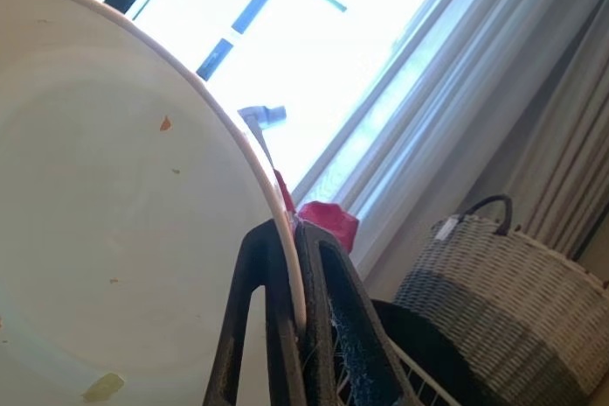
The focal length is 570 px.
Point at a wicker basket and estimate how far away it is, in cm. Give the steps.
Pixel: (533, 320)
Opposite edges: (430, 240), (587, 398)
Apparent size = √((587 - 430)² + (398 - 240)²) = 223 px
Actual size ≈ 37.1 cm
Distance from the camera = focal length · actual size / apparent size = 570 · 37.1 / 223 = 94.8 cm
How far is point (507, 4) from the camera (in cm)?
132.2
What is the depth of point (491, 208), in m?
1.166
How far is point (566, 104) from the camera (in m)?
1.292
